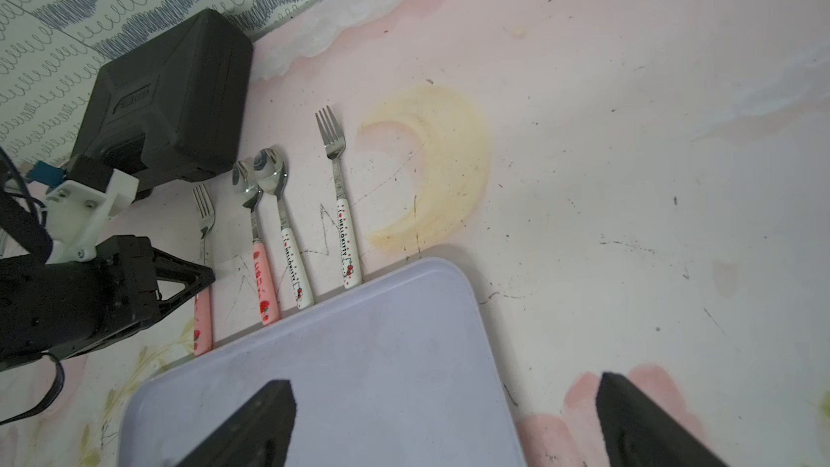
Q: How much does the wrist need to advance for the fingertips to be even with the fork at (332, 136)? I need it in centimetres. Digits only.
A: 28.3
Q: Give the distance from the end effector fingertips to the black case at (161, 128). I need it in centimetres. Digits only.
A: 42.5
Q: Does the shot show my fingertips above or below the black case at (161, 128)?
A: below
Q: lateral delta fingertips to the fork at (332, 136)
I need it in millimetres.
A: left: 119
